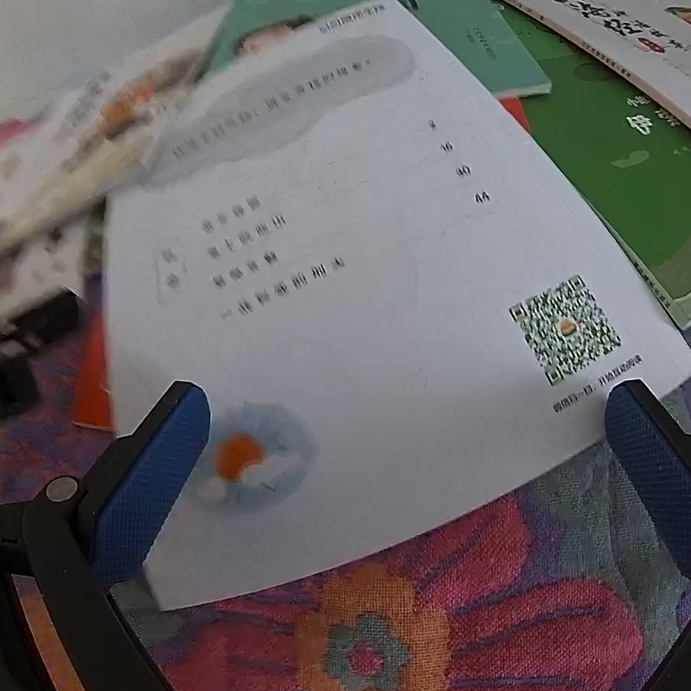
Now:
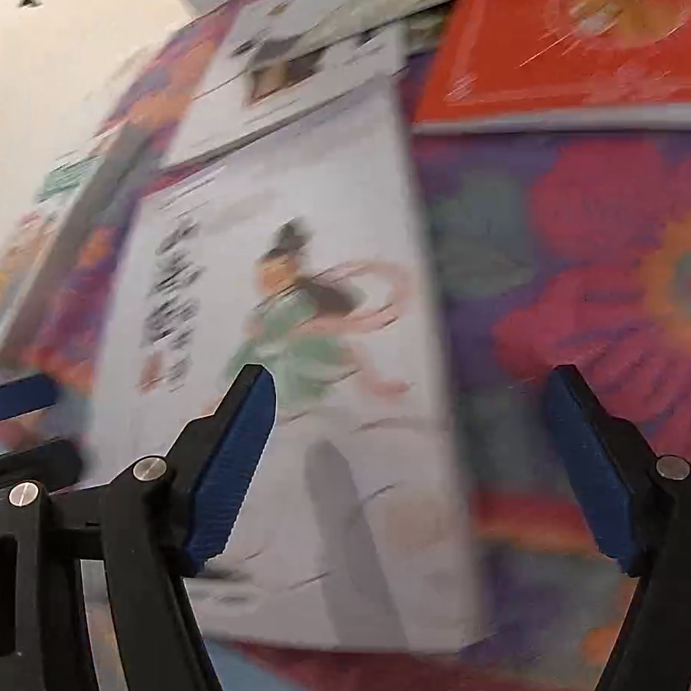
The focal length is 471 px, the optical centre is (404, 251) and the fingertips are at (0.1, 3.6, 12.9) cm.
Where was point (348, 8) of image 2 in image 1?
[48, 193]
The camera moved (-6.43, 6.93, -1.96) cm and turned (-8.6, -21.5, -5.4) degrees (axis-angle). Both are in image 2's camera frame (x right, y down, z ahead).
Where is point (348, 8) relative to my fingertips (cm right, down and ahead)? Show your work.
Match in image 1: (48, 193)
Lens distortion: too large to triangulate
Estimated depth ≈ 25.7 cm
Right of the camera ≈ -3.3 cm
Down from the camera ≈ -14.7 cm
Offset = (right, down, depth) − fingertips = (-3.3, -14.7, 25.7) − (0.1, 3.6, 12.9) = (-3.4, -18.3, 12.8) cm
If I closed now, would that point be between the fingertips? no
